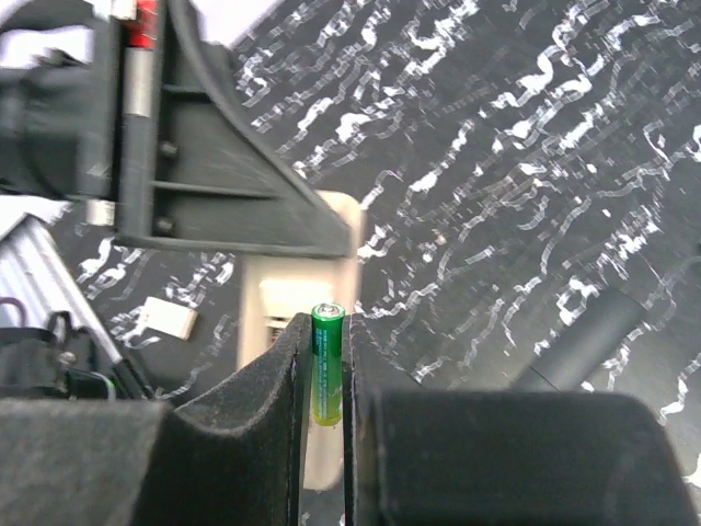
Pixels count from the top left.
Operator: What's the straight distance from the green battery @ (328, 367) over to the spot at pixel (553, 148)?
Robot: 15.8 inches
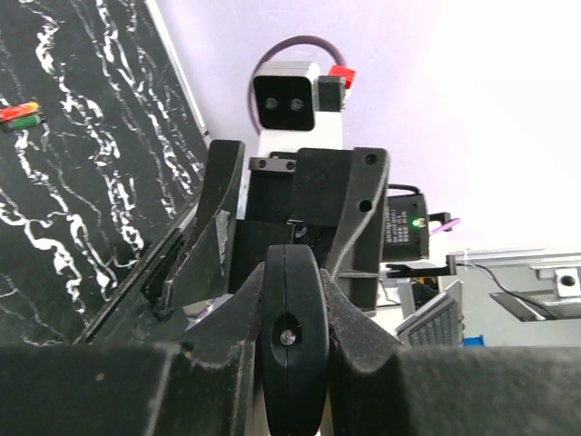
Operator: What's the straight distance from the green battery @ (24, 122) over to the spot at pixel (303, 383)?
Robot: 17.1 inches
